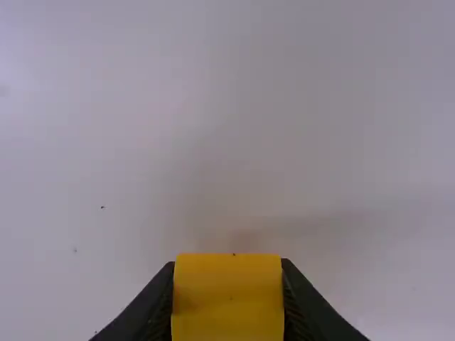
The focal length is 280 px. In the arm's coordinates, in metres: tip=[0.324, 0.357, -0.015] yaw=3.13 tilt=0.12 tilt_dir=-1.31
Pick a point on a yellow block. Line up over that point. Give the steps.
Yellow block: pixel (228, 306)
Spot straight below the gripper: (230, 275)
Offset right in the image ≈ 0.001 m
Offset up in the image ≈ 0.006 m (as if seen from straight overhead; perspective puts the point's pixel below the landing spot)
Image right, in the arm's axes = (cos(yaw), sin(yaw)) = (cos(3.13), sin(3.13)) = (-1.000, 0.012)
Image up, in the arm's axes = (-sin(yaw), cos(yaw)) = (-0.012, -1.000)
Move = offset right × image right + offset up × image up = 0.001 × (-1.000, 0.012) + 0.006 × (-0.012, -1.000) = (-0.001, -0.006) m
Goal = tip + move = (0.324, 0.357) + (-0.001, -0.006) = (0.323, 0.351) m
Distance to move = √((-0.001)² + (-0.006)²) = 0.006 m
Lined up before the move (within 0.02 m)? 0.006 < 0.02, so yes
